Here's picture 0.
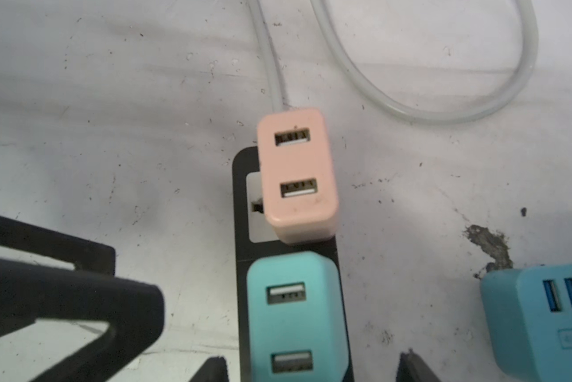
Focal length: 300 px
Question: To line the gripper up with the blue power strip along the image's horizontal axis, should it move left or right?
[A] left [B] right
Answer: [B] right

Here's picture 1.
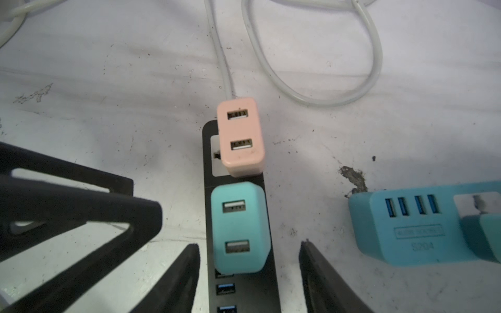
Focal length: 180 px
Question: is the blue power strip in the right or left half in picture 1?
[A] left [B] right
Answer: [B] right

